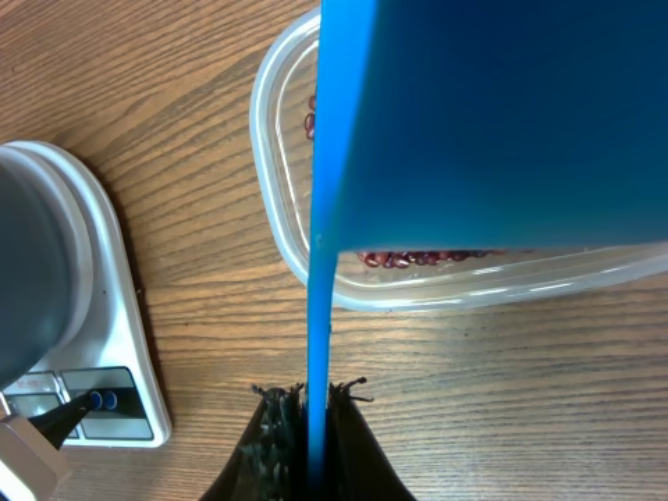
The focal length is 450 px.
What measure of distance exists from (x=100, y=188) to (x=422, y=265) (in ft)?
0.714

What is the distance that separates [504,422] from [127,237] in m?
0.256

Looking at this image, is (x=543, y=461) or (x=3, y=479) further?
(x=543, y=461)

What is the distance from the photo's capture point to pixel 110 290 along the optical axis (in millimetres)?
284

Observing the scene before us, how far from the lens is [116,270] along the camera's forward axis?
283 mm

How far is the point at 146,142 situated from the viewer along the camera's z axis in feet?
0.932

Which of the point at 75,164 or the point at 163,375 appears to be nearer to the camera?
the point at 75,164

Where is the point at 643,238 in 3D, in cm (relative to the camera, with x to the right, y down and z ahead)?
(10.0, -0.4, 14.7)

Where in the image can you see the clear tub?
[284, 221]

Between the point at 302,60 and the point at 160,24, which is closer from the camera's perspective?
the point at 302,60

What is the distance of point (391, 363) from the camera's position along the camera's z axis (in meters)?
0.248

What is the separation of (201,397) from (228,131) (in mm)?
173

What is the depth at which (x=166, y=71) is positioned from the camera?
27.2cm

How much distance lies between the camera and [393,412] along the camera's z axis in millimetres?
252

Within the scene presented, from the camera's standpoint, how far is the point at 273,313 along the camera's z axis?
0.883 ft

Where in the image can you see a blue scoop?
(535,125)

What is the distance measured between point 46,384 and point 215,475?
141mm

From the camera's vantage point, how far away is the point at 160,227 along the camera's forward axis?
289mm

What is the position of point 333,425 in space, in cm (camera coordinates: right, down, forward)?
(0.0, 2.9, 7.5)
